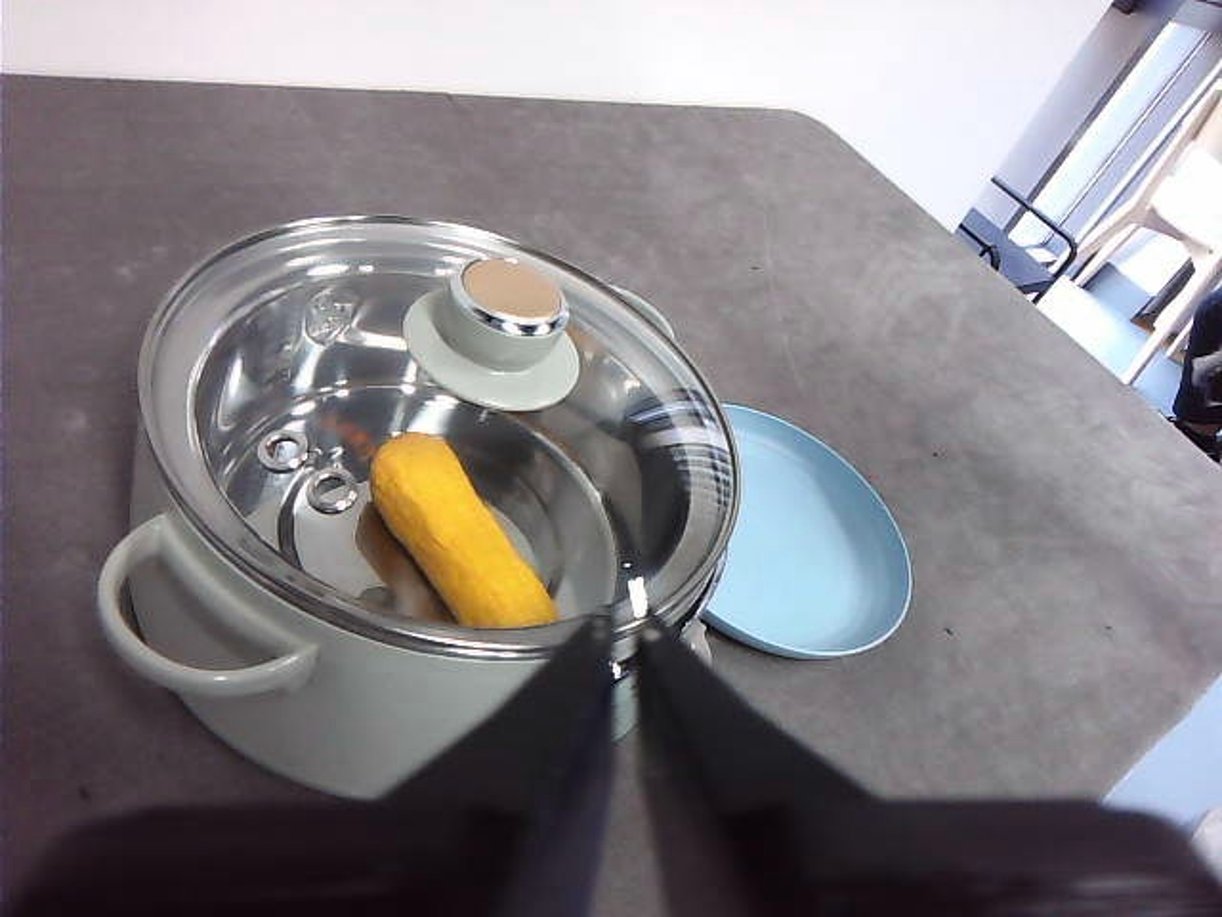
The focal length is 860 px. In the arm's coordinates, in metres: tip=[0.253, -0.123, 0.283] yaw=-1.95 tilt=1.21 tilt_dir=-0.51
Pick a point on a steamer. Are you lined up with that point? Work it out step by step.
Steamer: pixel (384, 553)
Spot straight below the gripper: below the picture
Error right in the picture: about -0.044 m
Error up in the picture: about 0.189 m
Picture right, in the arm's axes = (cos(yaw), sin(yaw)) = (cos(-1.95), sin(-1.95)) = (-0.370, -0.929)
Picture up, in the arm's axes = (-sin(yaw), cos(yaw)) = (0.929, -0.370)
Move = error right * picture right + error up * picture up = -0.044 * (-0.370, -0.929) + 0.189 * (0.929, -0.370) = (0.192, -0.029) m
Goal = tip + move = (0.253, -0.123) + (0.192, -0.029) = (0.445, -0.152) m
Length of the move = sqrt(0.192^2 + (-0.029)^2) = 0.194 m
Lined up (within 0.02 m)? 0.194 >= 0.02, so no
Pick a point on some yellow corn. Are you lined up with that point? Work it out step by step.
Yellow corn: pixel (461, 532)
Spot straight below the gripper: below the picture
Error right in the picture: about -0.014 m
Error up in the picture: about 0.174 m
Picture right, in the arm's axes = (cos(yaw), sin(yaw)) = (cos(-1.95), sin(-1.95)) = (-0.370, -0.929)
Picture up, in the arm's axes = (-sin(yaw), cos(yaw)) = (0.929, -0.370)
Move = error right * picture right + error up * picture up = -0.014 * (-0.370, -0.929) + 0.174 * (0.929, -0.370) = (0.167, -0.051) m
Goal = tip + move = (0.253, -0.123) + (0.167, -0.051) = (0.420, -0.174) m
Length of the move = sqrt(0.167^2 + (-0.051)^2) = 0.175 m
Lined up (within 0.02 m)? 0.175 >= 0.02, so no
